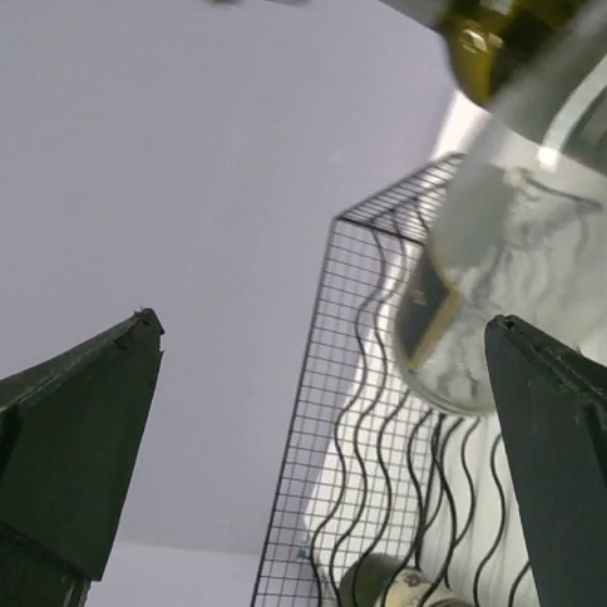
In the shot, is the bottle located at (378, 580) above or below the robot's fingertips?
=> below
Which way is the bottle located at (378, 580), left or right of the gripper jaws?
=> right
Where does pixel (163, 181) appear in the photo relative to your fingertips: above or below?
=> above
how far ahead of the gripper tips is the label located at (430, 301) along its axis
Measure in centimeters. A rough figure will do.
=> 5 centimeters
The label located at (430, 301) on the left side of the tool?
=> no
